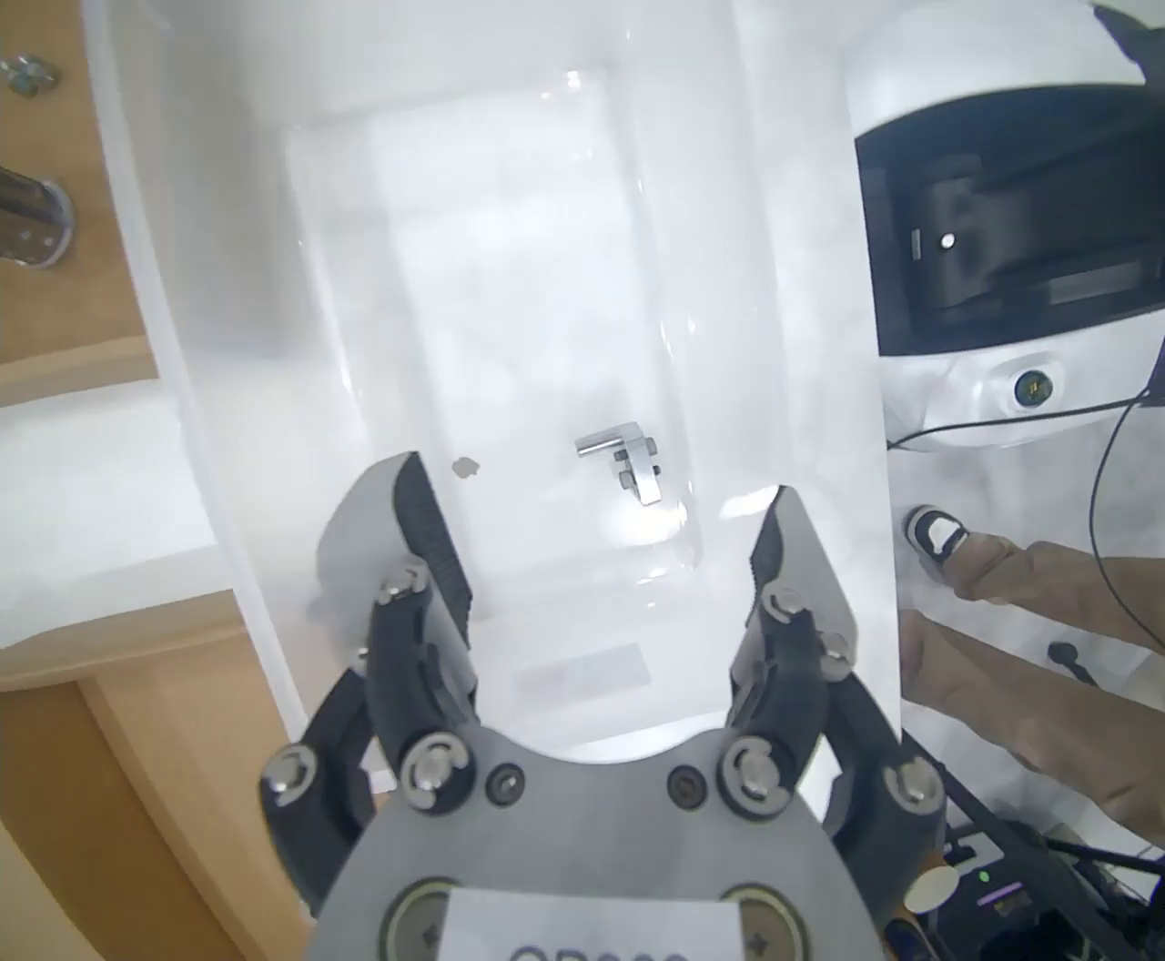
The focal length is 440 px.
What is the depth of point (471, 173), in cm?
21.1
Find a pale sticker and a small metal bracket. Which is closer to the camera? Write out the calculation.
Pale sticker: at (582, 670), depth: about 26.0 cm
Small metal bracket: at (640, 459), depth: about 23.1 cm
Depths: 23.1 < 26.0
Closer to the camera: small metal bracket
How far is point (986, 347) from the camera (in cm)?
51.8
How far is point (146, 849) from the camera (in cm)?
24.7
